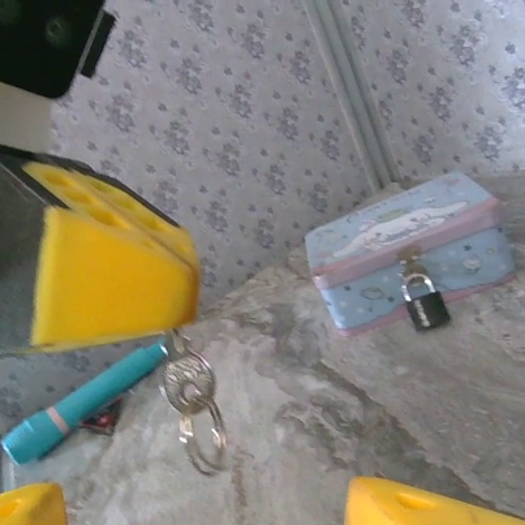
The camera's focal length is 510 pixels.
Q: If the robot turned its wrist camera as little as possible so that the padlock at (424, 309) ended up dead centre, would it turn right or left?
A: right
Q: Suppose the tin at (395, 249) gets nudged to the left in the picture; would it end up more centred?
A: yes
